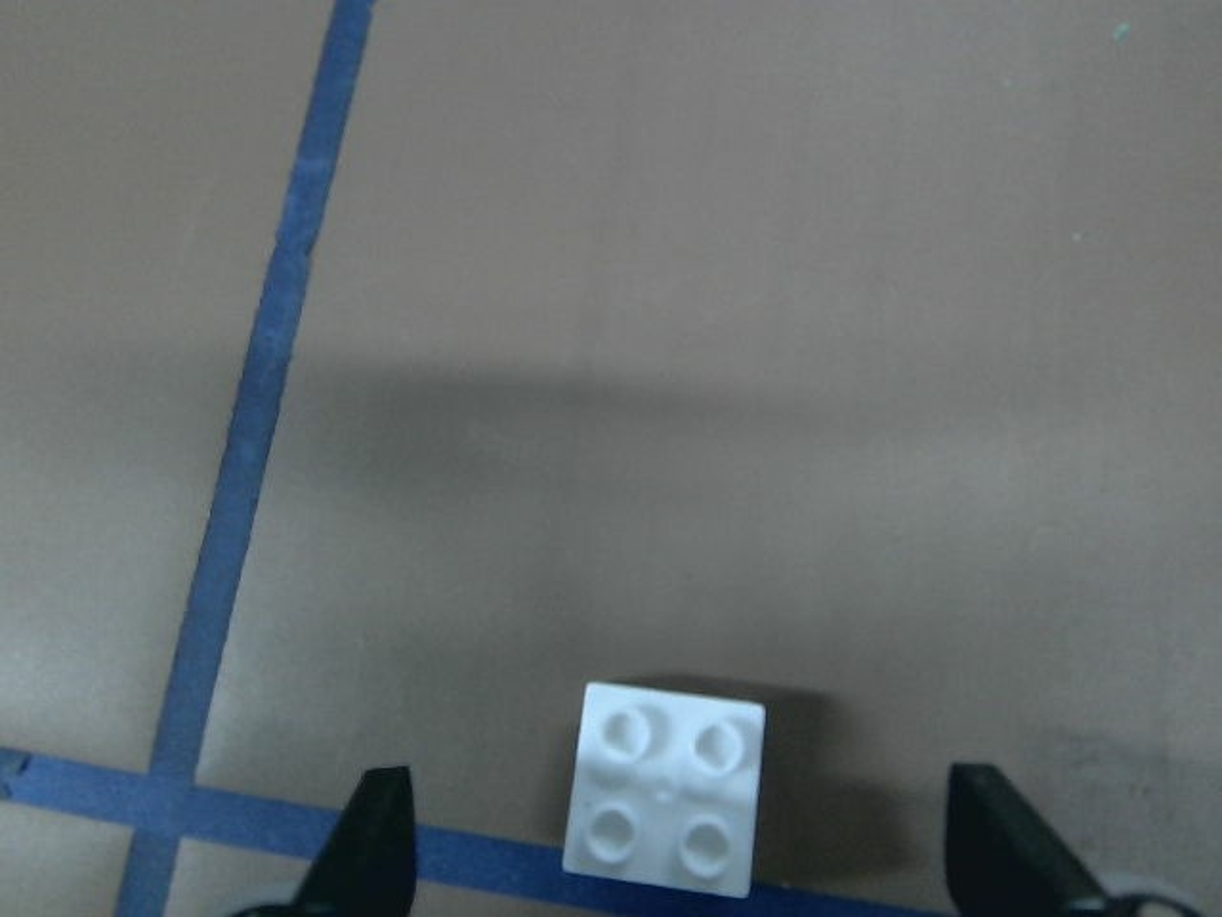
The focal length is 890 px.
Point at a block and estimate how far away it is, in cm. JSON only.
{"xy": [663, 803], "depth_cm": 15.5}
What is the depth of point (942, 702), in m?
0.174
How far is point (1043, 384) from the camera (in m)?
0.185
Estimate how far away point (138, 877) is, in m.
0.178
